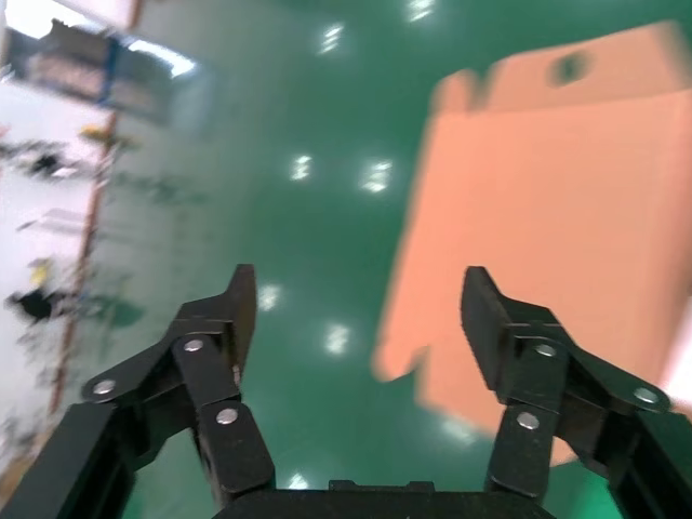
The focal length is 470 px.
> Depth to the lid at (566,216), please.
14.0in or so.
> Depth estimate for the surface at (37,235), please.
I'd say 155.5in.
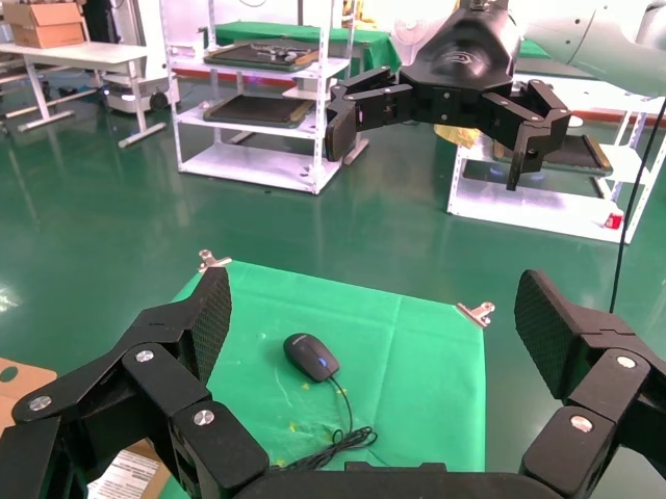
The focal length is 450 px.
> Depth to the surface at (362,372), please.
28.9in or so.
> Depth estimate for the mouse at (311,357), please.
I'd say 28.4in.
